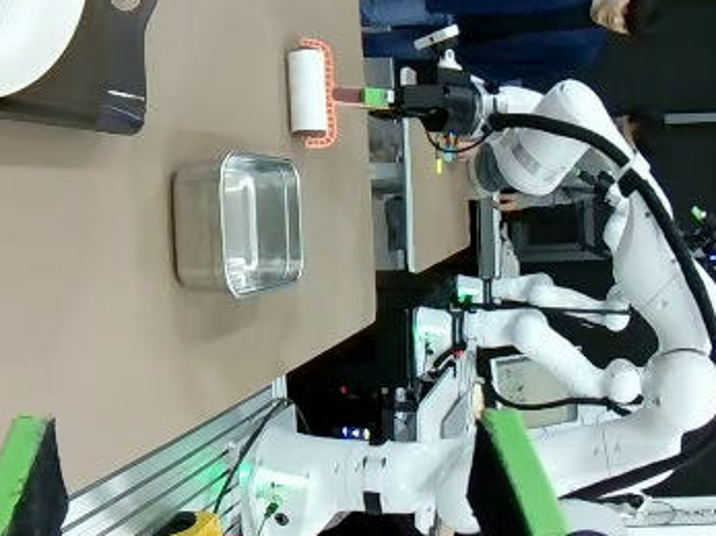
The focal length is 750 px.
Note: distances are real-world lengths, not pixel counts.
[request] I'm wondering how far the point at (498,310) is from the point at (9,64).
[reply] 192.1 centimeters.
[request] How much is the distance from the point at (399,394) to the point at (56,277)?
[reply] 170.5 centimeters.
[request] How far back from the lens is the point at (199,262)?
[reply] 61.9 centimeters.
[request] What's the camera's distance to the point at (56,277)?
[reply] 48.1 centimeters.
